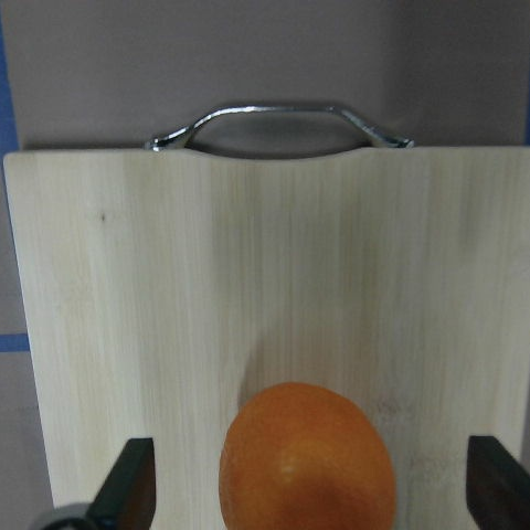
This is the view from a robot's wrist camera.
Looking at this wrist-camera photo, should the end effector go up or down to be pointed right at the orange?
Down from the camera's view.
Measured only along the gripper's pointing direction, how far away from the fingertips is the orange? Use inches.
1.1 inches from the fingertips.
